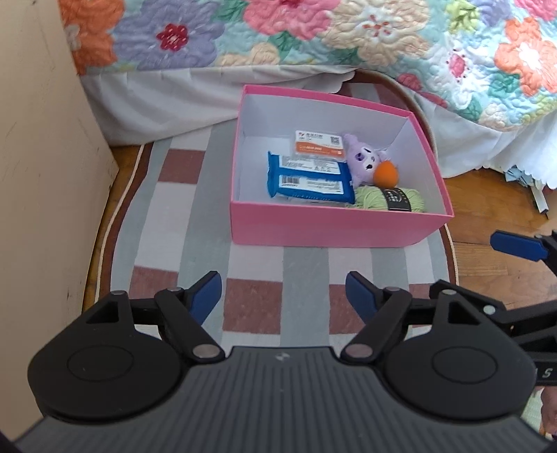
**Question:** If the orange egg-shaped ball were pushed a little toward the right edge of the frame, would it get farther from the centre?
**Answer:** yes

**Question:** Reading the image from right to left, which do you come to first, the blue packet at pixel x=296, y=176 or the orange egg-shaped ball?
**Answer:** the orange egg-shaped ball

